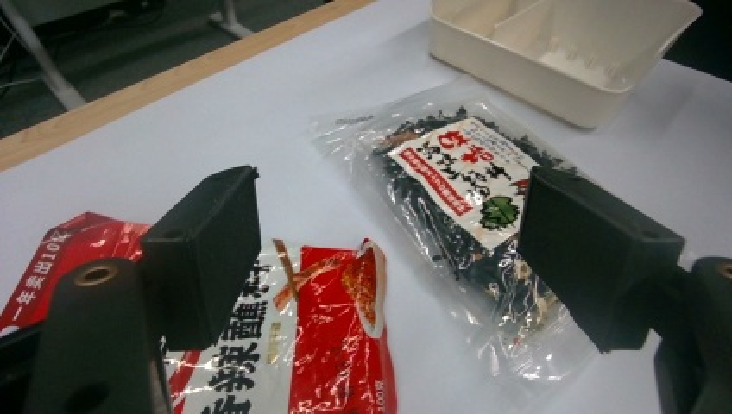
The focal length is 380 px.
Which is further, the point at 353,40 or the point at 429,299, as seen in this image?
the point at 353,40

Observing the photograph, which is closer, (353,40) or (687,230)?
(687,230)

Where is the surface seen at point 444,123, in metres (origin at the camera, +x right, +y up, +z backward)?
(0.073, 0.078, -0.348)

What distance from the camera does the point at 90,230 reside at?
238mm

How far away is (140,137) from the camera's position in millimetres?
343

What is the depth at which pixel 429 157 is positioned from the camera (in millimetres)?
313

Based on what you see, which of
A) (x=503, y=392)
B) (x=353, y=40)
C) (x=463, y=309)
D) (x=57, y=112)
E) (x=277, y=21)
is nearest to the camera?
(x=503, y=392)

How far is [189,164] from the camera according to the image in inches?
12.72

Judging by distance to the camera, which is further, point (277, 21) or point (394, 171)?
point (277, 21)

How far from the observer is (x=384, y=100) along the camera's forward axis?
39.5 centimetres

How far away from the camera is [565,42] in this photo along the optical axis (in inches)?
17.82

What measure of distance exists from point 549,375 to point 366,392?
113 mm

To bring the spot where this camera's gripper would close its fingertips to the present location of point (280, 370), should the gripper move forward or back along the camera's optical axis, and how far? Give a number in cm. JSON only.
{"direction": "forward", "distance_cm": 10.2}

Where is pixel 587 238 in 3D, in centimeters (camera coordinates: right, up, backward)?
(4.8, -0.7, -8.1)

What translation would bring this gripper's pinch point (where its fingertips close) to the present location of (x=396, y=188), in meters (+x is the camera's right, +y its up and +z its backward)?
(0.019, 0.010, -0.186)

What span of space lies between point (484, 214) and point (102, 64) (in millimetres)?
1877

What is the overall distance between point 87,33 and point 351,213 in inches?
82.23

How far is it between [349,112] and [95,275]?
1.059 feet

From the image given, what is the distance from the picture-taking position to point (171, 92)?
1.296 ft

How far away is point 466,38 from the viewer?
39.8cm

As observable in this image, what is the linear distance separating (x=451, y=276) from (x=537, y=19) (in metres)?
0.36

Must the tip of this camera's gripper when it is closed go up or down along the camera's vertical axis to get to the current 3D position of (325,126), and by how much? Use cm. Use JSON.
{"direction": "up", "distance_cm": 7.1}

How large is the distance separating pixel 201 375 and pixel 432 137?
24.8 cm

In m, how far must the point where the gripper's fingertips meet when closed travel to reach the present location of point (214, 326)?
0.06

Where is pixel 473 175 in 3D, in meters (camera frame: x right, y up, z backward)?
(0.086, 0.026, -0.298)

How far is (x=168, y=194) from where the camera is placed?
0.30 m

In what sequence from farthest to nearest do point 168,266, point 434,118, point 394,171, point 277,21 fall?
point 277,21 > point 434,118 > point 394,171 > point 168,266
